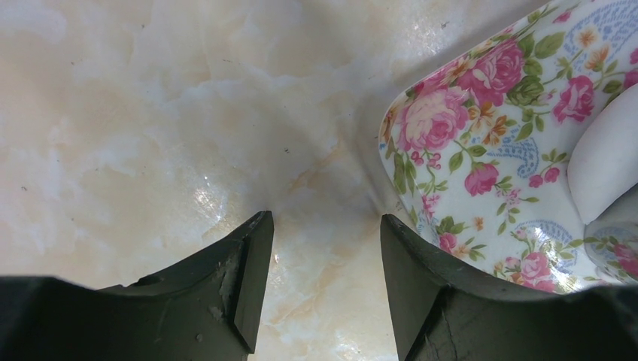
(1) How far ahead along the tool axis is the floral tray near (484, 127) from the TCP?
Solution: 2.7 cm
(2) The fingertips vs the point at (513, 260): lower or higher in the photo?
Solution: higher
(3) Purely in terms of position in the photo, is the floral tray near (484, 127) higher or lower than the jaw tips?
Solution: higher
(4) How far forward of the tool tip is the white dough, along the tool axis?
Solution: 0.9 cm
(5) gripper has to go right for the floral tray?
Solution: yes
